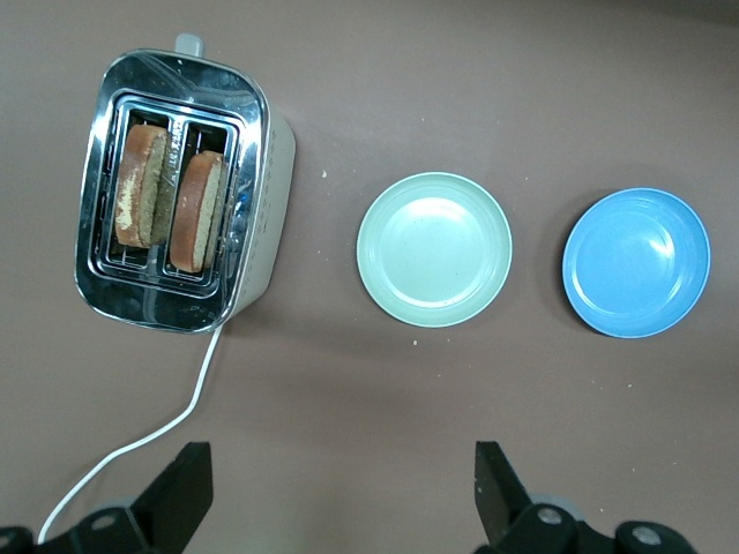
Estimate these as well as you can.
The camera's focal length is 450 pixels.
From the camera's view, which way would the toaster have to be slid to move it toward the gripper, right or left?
right
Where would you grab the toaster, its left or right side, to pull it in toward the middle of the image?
right
